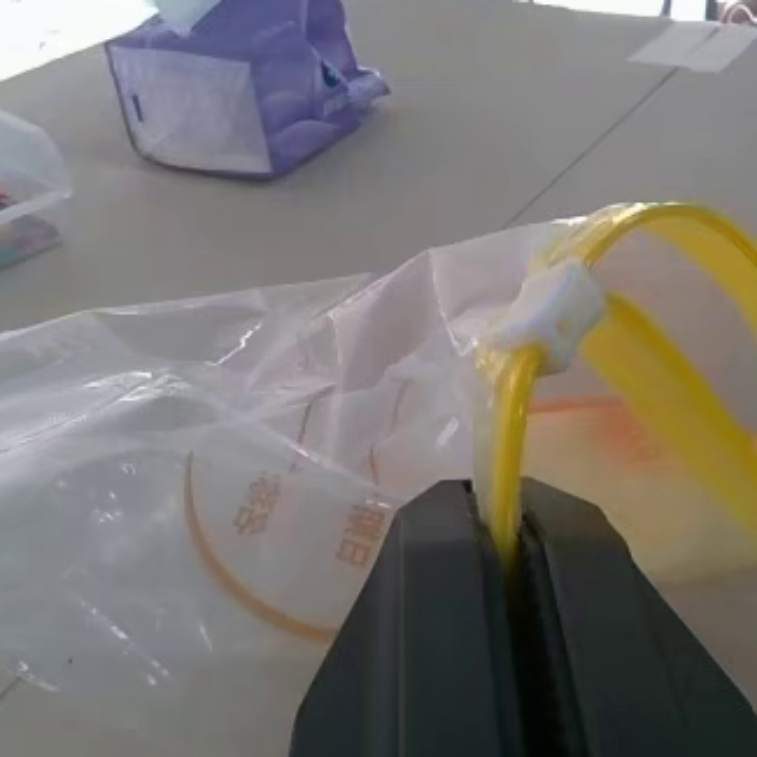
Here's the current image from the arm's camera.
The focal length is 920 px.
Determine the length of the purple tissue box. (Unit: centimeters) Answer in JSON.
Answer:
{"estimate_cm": 12.5}
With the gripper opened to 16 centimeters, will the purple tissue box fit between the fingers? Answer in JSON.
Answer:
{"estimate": true}
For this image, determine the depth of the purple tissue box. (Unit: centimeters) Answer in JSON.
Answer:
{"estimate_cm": 42.4}
